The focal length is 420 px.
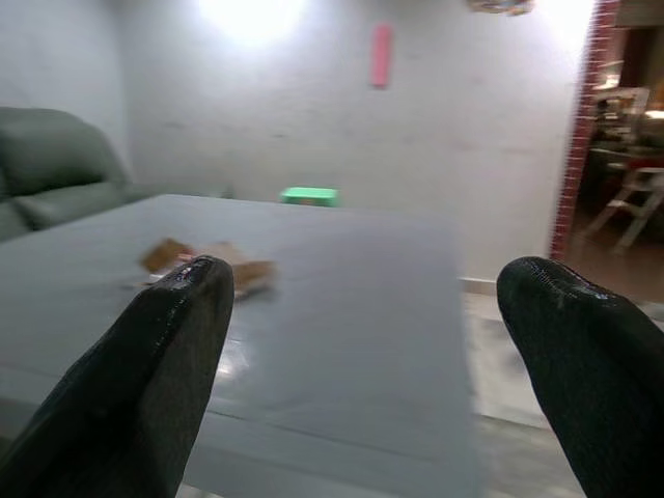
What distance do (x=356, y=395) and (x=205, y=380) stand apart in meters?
0.301

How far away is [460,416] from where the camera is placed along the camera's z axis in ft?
1.119

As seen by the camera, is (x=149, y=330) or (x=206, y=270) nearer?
(x=149, y=330)

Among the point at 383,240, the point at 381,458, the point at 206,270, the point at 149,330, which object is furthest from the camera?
the point at 383,240

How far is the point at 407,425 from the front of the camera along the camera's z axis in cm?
32.9

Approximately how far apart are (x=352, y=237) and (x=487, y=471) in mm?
576

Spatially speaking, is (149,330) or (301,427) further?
(301,427)

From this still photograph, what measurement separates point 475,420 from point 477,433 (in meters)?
0.015

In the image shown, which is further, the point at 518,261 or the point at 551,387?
the point at 518,261

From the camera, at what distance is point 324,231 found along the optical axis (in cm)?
85.2

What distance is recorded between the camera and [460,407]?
1.155 feet

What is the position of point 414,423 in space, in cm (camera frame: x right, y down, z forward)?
(6.6, 14.1, 33.2)

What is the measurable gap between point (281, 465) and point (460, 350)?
0.743 ft

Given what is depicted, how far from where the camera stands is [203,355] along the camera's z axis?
0.259 feet

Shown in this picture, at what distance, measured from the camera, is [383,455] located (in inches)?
11.76

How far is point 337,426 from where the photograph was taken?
1.067 ft

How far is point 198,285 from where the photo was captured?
80 millimetres

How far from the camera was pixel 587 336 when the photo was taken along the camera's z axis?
0.071 metres

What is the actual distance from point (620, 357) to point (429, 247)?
746mm

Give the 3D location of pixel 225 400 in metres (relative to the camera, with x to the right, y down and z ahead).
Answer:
(-0.088, 0.129, 0.348)

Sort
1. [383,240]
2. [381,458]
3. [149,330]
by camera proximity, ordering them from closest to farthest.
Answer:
[149,330] < [381,458] < [383,240]

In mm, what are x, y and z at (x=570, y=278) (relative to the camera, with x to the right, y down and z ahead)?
(47, 7, 82)

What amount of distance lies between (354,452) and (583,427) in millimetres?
259
